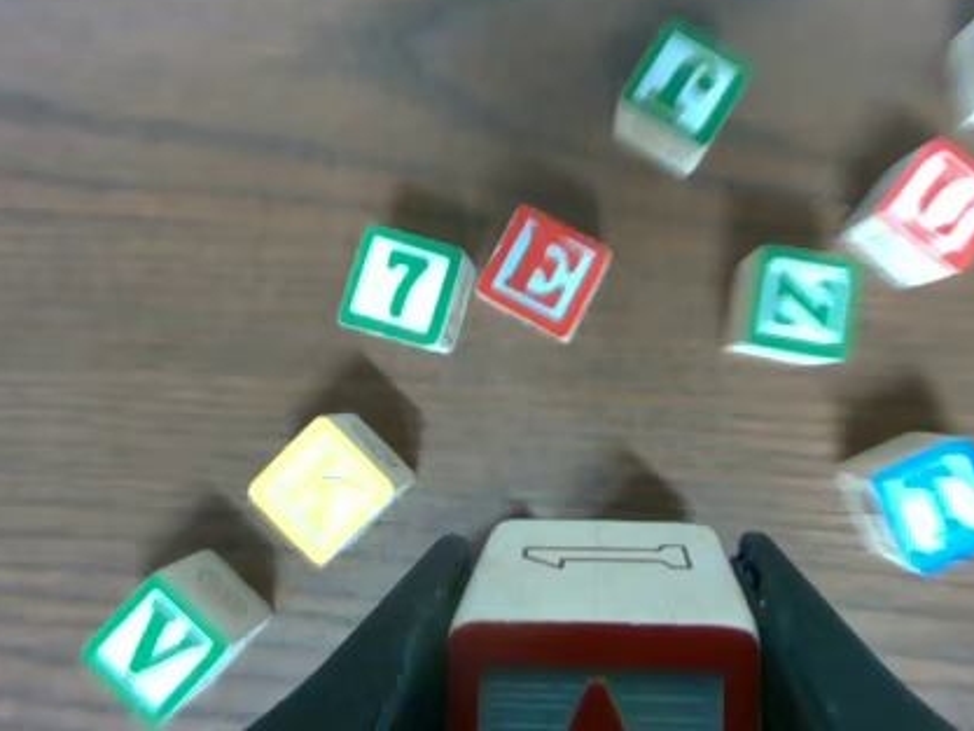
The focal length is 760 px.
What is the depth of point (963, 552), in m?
0.21
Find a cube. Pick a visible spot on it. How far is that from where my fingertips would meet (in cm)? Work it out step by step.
Where the fingertips would meet: at (582, 579), depth ≈ 9.5 cm
Cube: at (680, 96), depth ≈ 22.4 cm
Forward = object depth - fingertip depth = 22.4 - 9.5 = 12.9 cm
Right of the fingertips ≈ 2.8 cm
Down from the fingertips ≈ -9.7 cm
Straight-line distance = sqrt(forward^2 + right^2 + down^2) = sqrt(12.9^2 + 2.8^2 + (-9.7)^2) = 16.4 cm
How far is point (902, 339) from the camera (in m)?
0.25
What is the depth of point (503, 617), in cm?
7.2
